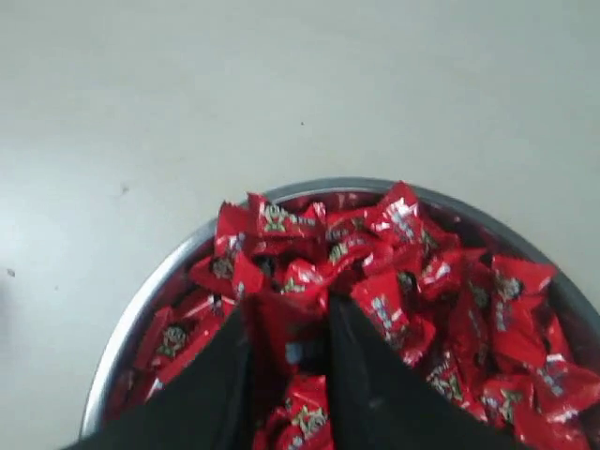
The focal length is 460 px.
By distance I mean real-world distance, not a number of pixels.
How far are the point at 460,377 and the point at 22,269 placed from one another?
24.4 cm

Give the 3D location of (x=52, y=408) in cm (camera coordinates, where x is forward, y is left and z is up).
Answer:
(23.2, 12.2, -10.1)

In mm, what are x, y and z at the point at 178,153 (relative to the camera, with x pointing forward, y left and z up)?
(306, 79, 34)

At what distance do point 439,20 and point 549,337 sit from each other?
25.1cm

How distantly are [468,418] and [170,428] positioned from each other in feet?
0.137

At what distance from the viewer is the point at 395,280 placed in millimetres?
216

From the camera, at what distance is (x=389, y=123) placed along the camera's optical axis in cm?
31.1

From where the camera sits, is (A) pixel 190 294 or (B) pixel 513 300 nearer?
(B) pixel 513 300

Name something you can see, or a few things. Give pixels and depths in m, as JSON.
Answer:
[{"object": "red candies", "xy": [403, 226], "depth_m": 0.234}]

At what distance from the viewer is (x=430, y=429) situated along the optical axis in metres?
0.063

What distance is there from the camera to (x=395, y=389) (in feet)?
0.245

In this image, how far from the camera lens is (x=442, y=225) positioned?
0.240 meters

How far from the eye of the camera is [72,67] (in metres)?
0.349

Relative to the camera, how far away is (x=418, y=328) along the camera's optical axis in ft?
0.691

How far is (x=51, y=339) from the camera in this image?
0.248 metres

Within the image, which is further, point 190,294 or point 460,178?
point 460,178

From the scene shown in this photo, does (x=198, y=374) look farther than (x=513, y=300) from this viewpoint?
No

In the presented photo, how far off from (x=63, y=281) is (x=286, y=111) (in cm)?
17.5
